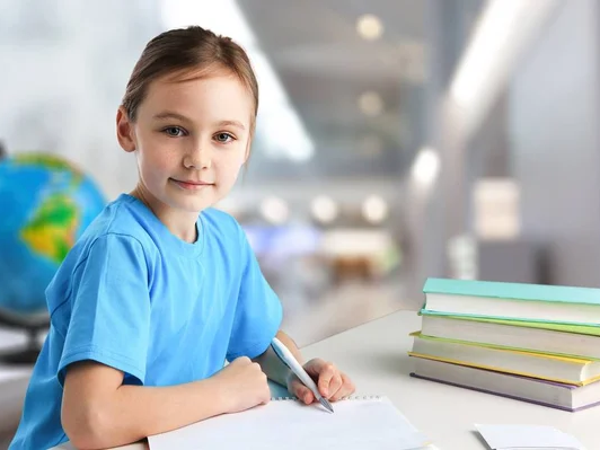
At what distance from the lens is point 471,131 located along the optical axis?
4397mm

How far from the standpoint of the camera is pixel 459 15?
4303mm

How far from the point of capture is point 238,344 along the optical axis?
86 centimetres

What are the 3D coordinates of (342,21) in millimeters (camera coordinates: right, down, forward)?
(245, -1175, 3916)

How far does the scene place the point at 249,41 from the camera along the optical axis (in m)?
3.89

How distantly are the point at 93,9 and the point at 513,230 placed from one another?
2.50 m

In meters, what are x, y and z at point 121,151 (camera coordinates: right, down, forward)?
(-0.72, -0.29, 2.72)

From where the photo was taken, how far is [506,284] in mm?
804

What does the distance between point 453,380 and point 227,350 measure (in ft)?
0.93

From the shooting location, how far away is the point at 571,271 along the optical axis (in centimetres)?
301

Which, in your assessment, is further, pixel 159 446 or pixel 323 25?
pixel 323 25

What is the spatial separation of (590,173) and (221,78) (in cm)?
237

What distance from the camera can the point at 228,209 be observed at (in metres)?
3.78

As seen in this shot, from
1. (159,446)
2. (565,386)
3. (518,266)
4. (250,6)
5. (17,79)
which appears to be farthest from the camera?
(250,6)

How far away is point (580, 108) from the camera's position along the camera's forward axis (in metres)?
2.81

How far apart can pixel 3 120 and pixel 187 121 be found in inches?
73.4

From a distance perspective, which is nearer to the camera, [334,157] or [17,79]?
[17,79]

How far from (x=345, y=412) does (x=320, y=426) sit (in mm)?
50

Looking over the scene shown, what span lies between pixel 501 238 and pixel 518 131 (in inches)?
25.8

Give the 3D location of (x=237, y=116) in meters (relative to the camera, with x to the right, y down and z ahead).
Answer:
(-0.07, -0.11, 0.71)

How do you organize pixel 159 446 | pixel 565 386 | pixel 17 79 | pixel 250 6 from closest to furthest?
pixel 159 446 < pixel 565 386 < pixel 17 79 < pixel 250 6

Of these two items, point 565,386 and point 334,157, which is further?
point 334,157

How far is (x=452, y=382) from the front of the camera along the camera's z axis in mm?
768
